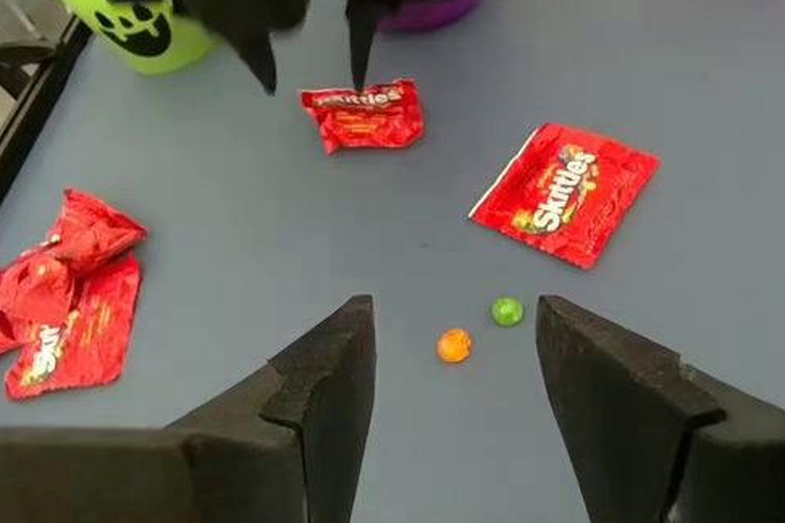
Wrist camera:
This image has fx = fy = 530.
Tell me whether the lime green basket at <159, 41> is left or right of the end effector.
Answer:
left
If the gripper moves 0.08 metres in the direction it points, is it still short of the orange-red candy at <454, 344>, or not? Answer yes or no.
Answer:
yes
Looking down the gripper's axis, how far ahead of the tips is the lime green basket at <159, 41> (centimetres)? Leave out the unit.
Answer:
37.1
